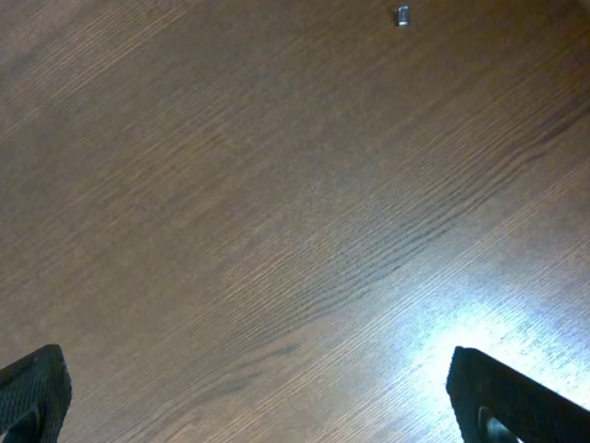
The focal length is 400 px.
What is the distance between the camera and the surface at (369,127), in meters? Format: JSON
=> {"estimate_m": 0.335}
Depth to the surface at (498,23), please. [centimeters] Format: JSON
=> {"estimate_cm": 35.0}
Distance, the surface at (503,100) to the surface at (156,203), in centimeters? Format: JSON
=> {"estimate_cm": 30.2}
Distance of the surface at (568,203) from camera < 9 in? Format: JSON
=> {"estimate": false}
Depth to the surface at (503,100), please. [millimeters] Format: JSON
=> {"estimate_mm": 350}
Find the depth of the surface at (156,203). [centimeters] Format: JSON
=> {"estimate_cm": 31.3}
